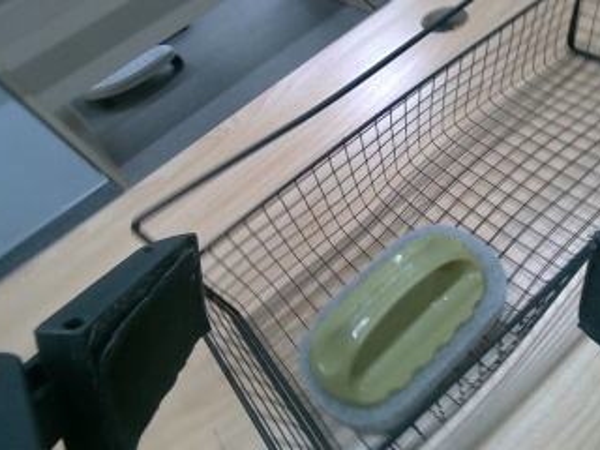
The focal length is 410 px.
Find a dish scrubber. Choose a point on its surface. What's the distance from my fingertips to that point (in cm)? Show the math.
Where the fingertips would meet: pixel (381, 252), depth ≈ 11.4 cm
Dish scrubber: pixel (404, 323), depth ≈ 21.8 cm
Forward = object depth - fingertip depth = 21.8 - 11.4 = 10.4 cm
Right of the fingertips ≈ 2.1 cm
Down from the fingertips ≈ 4.5 cm
Straight-line distance = √(forward² + right² + down²) = √(10.4² + 2.1² + 4.5²) = 11.5 cm
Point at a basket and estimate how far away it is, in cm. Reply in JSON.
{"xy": [533, 141], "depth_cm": 31.2}
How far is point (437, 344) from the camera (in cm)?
22.1
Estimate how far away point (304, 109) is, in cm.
40.7
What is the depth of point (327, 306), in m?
0.25
